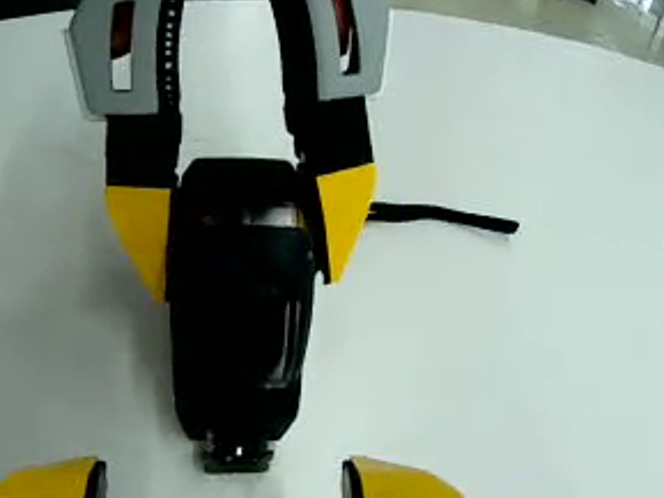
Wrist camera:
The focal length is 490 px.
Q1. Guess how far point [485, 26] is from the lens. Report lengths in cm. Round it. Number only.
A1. 56

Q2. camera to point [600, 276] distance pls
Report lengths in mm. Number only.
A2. 278

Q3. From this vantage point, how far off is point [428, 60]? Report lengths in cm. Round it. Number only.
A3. 44

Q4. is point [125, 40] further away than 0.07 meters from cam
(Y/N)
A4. Y.

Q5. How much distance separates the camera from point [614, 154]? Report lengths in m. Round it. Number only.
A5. 0.39

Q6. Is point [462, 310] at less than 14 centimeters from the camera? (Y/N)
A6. N.

